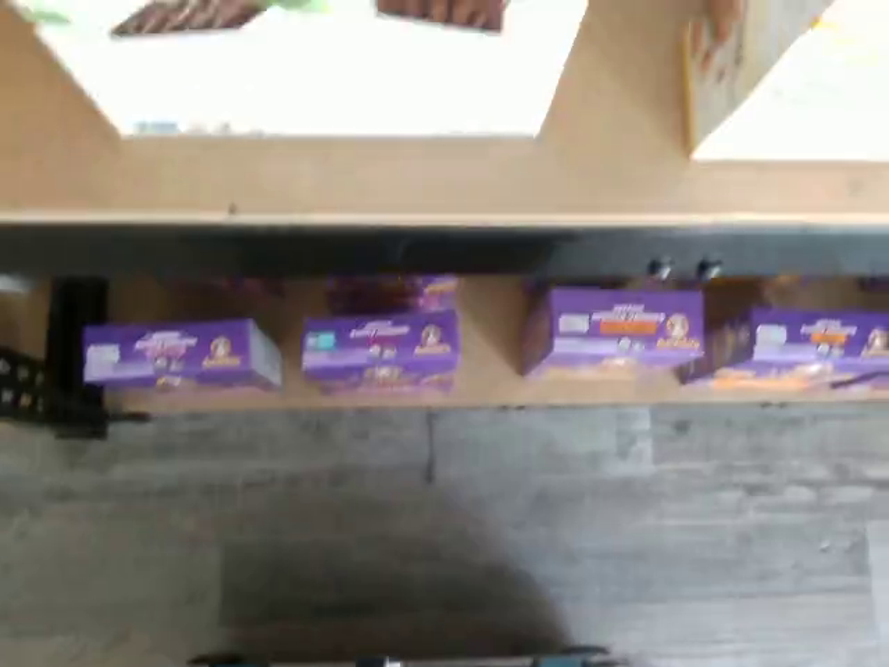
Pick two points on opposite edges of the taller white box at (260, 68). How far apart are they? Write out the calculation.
Real size ≈ 14.1 cm
Opposite edges: (65, 68), (563, 68)
Apparent size = 563 - 65 = 498 px
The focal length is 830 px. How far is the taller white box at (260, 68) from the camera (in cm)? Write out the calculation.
Depth = focal length × real size / apparent size = 830 × 14.1 / 498 = 23.5 cm
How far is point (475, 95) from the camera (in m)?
0.26
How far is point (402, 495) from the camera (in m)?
0.98
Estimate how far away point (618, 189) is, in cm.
29.1
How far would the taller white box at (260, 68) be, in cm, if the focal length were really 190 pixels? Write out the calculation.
Depth = focal length × real size / apparent size = 190 × 14.1 / 498 = 5.4 cm
